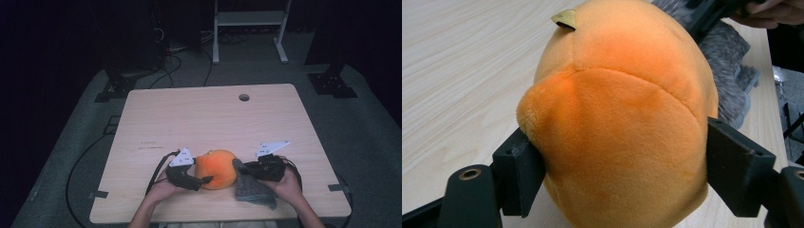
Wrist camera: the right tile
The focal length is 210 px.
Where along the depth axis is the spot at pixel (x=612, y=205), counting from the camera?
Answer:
~7.0 cm.
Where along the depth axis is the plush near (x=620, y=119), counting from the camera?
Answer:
~6.3 cm.
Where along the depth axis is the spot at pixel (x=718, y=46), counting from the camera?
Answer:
~17.8 cm.
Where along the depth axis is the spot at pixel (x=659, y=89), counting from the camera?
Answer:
~6.3 cm.
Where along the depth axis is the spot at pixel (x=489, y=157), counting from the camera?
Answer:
~15.7 cm.
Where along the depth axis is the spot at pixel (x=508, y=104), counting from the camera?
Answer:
~19.3 cm.
